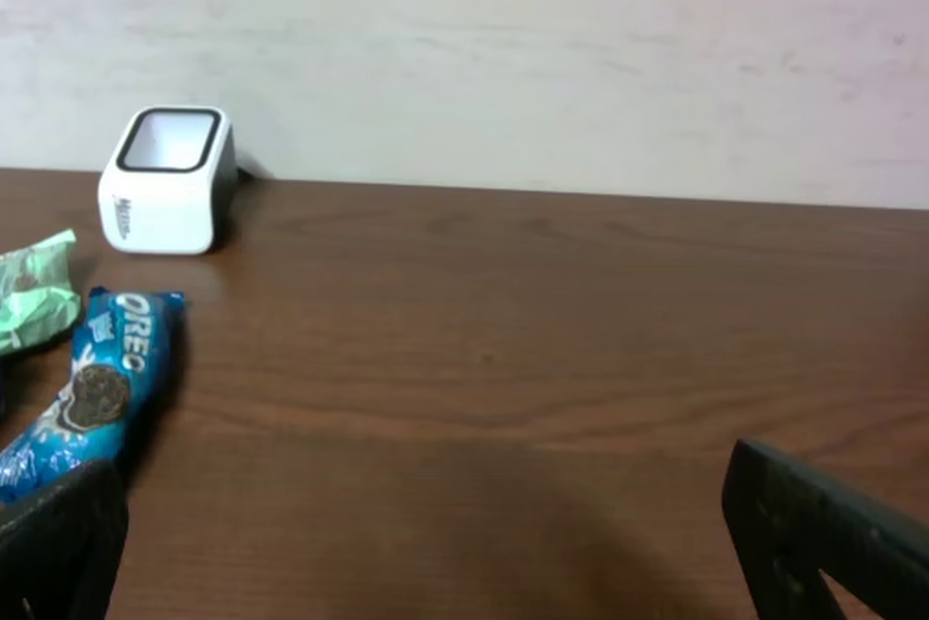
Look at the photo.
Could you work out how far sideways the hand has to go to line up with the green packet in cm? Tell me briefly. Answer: Approximately 23.9 centimeters to the left.
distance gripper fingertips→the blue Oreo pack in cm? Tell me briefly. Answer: Around 26.6 centimeters, I'd say.
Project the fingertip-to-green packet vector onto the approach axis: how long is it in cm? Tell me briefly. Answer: I'd say 24.6 centimeters.
